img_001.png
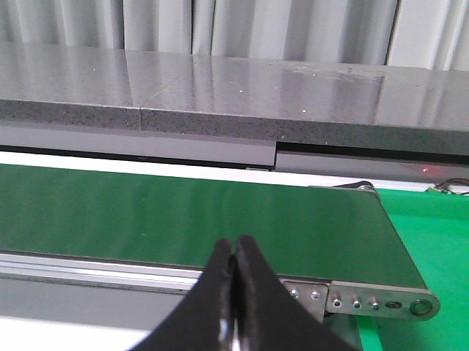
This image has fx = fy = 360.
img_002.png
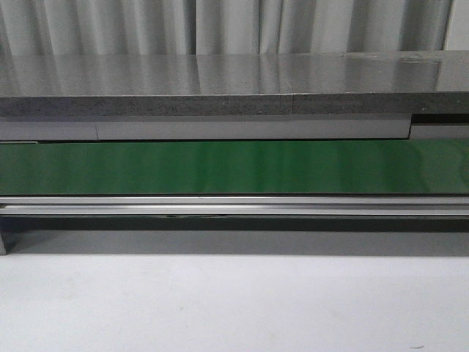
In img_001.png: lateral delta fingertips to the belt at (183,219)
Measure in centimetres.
Left by 5 centimetres.
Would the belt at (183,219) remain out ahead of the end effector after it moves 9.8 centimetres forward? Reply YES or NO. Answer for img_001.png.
YES.
